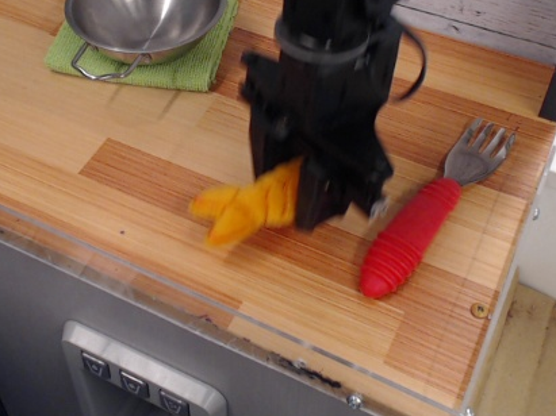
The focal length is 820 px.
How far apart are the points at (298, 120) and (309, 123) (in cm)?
0.8
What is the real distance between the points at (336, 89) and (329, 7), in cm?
4.5
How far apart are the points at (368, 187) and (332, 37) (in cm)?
7.1
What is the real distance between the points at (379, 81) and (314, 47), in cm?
4.9
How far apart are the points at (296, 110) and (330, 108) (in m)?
0.016
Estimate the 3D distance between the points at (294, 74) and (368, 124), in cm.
4.2
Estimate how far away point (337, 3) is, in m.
0.319
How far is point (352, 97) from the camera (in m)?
0.366
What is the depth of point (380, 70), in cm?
36.6
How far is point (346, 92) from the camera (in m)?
0.361
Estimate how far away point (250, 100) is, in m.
0.419
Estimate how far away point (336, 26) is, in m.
0.327
